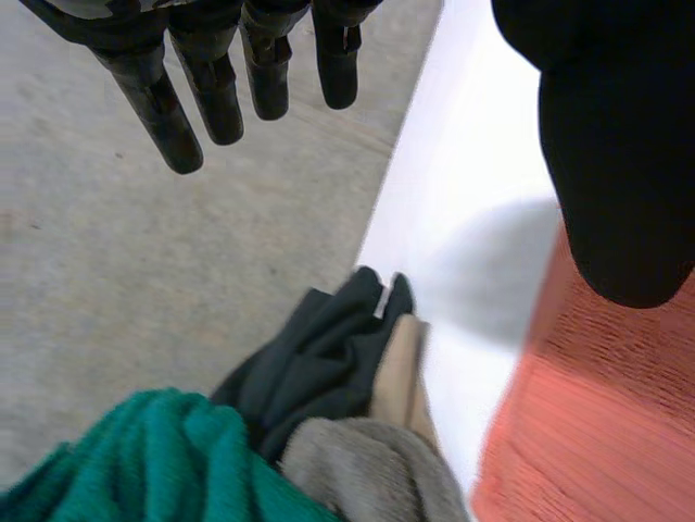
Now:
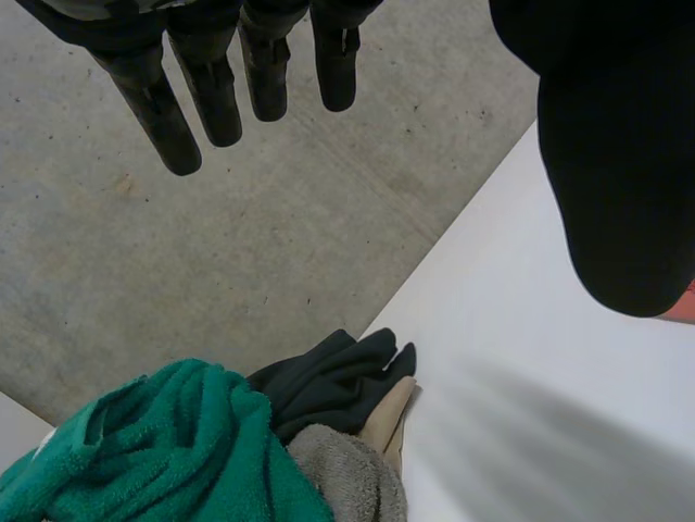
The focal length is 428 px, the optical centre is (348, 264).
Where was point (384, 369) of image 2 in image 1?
[378, 316]
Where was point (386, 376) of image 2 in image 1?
[380, 325]
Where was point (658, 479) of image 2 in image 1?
out of view
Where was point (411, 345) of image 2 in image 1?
[399, 275]
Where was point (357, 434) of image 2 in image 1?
[366, 411]
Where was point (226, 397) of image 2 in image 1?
[178, 431]
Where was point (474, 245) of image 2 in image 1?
[433, 132]
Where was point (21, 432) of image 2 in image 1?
out of view
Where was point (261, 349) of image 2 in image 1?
[241, 345]
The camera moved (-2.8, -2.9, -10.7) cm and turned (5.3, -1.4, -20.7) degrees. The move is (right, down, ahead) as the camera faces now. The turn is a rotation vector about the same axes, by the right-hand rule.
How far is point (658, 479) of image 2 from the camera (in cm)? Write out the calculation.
Same point in image 1: out of view, so can't triangulate
Estimated depth ~ 19.2 cm
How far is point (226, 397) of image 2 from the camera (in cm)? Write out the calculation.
Same point in image 1: (178, 431)
Lens distortion: small
With the camera's turn undone = (178, 431) rotated by (-5.3, 1.4, 20.7) degrees = (128, 403)
Disparity in x = 128 - 226 = -98 px
Pixels from centre = 128 - 348 = -220 px
Depth = (focal length * move right - pixels from centre * move ahead) / disparity = (428 * (-2.8) - (-220) * (-10.7)) / (-98) = (-1198.4 - 2354) / (-98) = -3552.4 / (-98) = 36.2 cm
